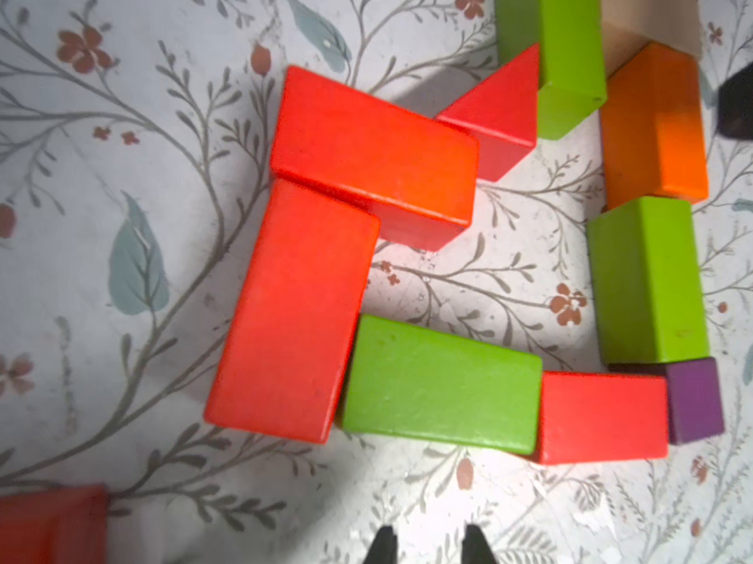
<question>What's the spatial distance between the green brick at (443,386) and the orange brick at (652,119)? Use meters. Format: JSON</question>
<answer>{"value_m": 0.142}</answer>
<question>Seen from the camera, which is farther off, the red brick at (602,416) or the green brick at (443,386)? Format: JSON</question>
<answer>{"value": "red brick"}</answer>
<question>How long is the orange brick at (652,119)? Use meters. Format: JSON</question>
<answer>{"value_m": 0.061}</answer>
<question>How far is the purple cube from me, looking through this camera? Use meters. Format: JSON</question>
<answer>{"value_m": 0.151}</answer>
